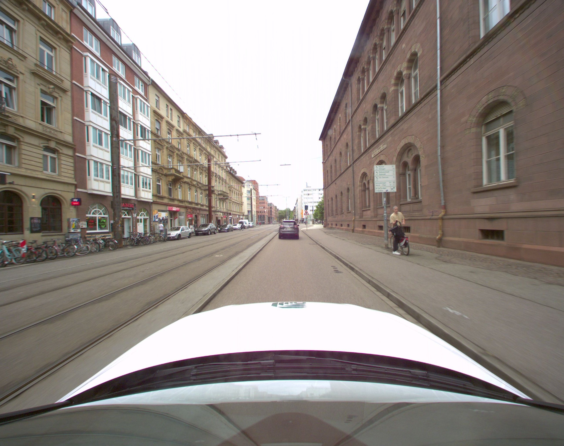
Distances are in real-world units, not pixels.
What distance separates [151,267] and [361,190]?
18603 mm

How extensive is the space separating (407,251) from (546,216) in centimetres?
345

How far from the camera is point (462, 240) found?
8236 mm

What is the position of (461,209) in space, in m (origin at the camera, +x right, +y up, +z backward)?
(7.03, 0.47, -8.47)

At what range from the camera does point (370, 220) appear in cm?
1769

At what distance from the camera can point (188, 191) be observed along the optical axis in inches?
1391

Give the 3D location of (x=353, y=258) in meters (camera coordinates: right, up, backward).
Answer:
(2.44, -1.32, -7.66)

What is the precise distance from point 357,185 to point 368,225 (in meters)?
4.98

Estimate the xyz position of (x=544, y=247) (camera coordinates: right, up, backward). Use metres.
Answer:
(6.81, -0.67, -5.56)

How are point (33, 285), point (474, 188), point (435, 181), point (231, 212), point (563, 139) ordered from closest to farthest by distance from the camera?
point (33, 285) → point (563, 139) → point (474, 188) → point (435, 181) → point (231, 212)

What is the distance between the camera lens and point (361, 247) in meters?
9.98

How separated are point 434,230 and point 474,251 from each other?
2.38 m

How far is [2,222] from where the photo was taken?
40.6 ft

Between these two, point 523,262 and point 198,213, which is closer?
point 523,262

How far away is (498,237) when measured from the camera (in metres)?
7.23

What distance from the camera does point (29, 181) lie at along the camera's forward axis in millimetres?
13371

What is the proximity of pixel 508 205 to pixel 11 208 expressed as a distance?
24.5 m

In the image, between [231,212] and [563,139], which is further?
[231,212]

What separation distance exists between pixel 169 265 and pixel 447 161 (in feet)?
38.5

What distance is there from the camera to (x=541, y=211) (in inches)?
225

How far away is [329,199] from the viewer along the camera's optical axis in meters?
35.7

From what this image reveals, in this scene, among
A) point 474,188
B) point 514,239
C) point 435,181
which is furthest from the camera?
point 435,181

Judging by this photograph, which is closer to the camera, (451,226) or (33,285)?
(33,285)
